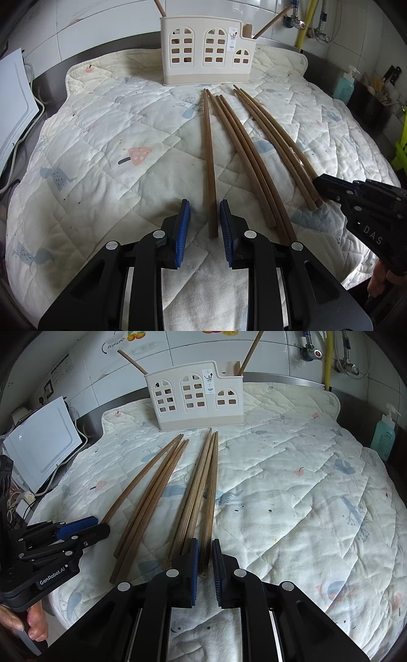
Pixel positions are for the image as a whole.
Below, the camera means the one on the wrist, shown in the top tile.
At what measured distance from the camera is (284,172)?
6.01 inches

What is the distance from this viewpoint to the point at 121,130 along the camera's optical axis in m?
0.18

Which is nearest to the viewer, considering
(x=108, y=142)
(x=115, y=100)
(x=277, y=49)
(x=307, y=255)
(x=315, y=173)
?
(x=307, y=255)

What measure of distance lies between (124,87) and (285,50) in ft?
1.60

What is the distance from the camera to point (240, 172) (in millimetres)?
153

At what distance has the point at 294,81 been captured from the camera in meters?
0.38

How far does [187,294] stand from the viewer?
0.08 m

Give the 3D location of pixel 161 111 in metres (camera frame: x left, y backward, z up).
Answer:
(0.063, -0.211, 0.076)

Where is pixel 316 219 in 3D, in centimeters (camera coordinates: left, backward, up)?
(-10.9, -11.8, -5.4)

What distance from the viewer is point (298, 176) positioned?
0.14 m

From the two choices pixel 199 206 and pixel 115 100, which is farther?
pixel 115 100

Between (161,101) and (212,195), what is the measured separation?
17.8cm

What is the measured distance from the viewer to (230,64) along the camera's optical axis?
0.27 m

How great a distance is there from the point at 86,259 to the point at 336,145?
0.35 m

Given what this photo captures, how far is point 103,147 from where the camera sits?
0.16 m

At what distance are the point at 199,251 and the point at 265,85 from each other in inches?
14.17

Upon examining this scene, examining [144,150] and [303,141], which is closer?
[144,150]
